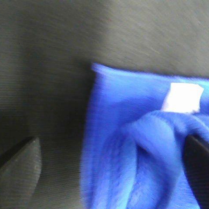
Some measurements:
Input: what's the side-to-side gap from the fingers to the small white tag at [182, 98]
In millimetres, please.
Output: right by 51 millimetres
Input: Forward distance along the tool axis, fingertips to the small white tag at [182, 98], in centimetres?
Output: 4 centimetres
